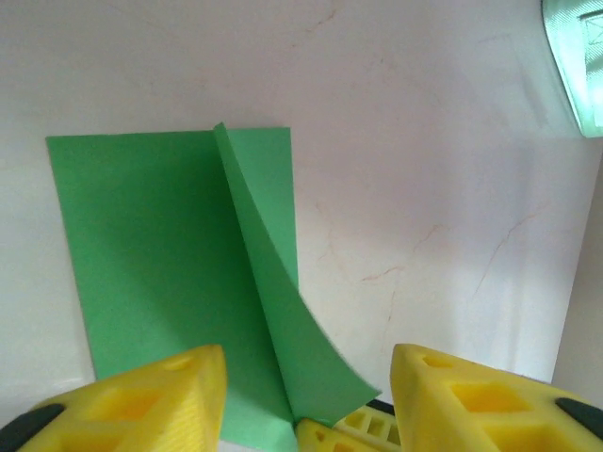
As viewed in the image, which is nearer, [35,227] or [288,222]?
[35,227]

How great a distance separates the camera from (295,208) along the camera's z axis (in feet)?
0.621

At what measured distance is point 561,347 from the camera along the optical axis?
1.806 ft

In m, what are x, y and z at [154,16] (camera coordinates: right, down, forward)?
(-0.054, -0.077, 0.135)

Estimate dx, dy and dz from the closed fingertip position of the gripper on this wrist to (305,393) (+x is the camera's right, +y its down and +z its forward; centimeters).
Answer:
(0.0, 4.9, 9.1)

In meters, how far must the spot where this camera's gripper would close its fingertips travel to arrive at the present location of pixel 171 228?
0.085

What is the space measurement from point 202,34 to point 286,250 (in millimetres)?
104

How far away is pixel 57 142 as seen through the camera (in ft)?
0.398

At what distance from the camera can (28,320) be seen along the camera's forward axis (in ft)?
0.404

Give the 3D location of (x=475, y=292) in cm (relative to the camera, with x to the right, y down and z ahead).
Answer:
(15.8, 6.1, 33.6)

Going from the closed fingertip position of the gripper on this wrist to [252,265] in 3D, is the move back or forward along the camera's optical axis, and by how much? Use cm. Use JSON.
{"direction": "forward", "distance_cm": 7.1}

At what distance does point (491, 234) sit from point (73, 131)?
334mm

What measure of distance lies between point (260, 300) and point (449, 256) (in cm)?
18.1

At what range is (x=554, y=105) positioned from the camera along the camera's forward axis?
15.75 inches

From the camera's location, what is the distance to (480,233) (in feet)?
1.068

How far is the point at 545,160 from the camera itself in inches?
15.97

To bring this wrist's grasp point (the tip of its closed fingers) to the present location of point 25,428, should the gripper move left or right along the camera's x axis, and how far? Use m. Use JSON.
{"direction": "left", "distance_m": 0.046}

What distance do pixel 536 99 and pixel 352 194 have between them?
0.908ft

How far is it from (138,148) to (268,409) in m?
0.145

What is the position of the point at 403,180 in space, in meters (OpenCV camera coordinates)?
(0.067, -0.030, 0.244)

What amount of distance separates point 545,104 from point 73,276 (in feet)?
1.455

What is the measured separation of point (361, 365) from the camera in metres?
0.242

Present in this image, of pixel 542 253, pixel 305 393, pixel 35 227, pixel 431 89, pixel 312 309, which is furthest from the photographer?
pixel 542 253

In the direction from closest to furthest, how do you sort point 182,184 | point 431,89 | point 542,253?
1. point 182,184
2. point 431,89
3. point 542,253

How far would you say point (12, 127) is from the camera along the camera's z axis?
0.373 feet

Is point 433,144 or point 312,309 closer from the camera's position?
point 312,309
